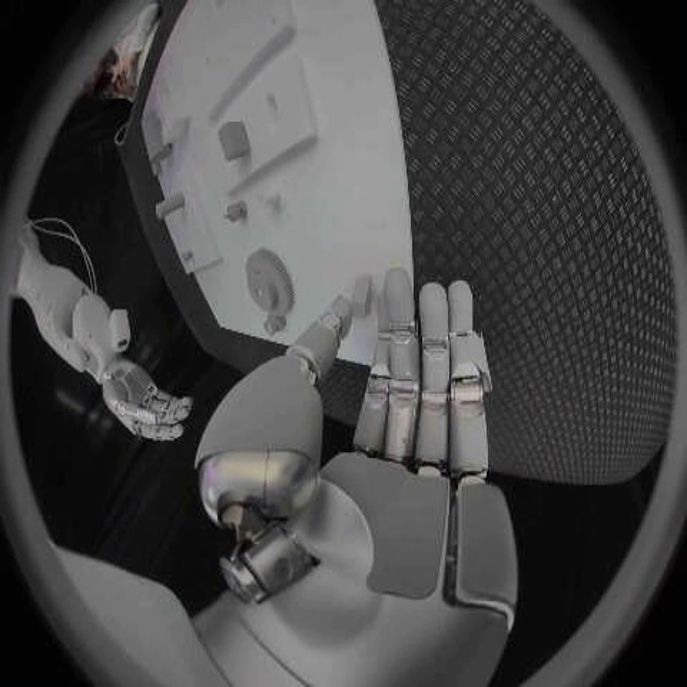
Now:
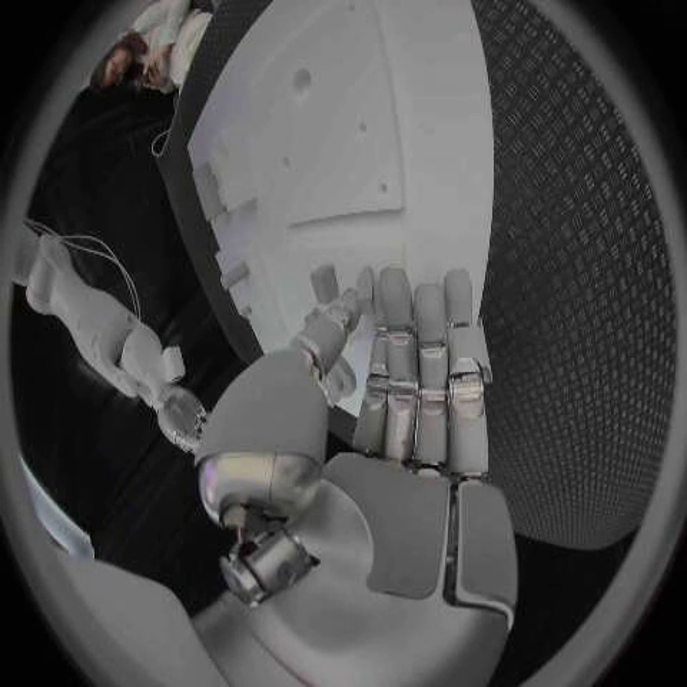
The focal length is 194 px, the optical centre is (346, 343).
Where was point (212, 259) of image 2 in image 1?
[166, 232]
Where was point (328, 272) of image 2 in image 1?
[237, 127]
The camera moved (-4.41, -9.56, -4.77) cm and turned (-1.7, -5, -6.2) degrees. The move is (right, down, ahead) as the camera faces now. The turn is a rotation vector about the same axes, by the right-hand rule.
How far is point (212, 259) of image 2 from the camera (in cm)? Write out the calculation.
Match in image 1: (166, 232)
Lens distortion: too large to triangulate
Depth by eye ~ 36.5 cm
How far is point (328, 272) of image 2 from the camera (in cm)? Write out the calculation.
Match in image 1: (237, 127)
Lens distortion: too large to triangulate
Depth by eye ~ 14.5 cm
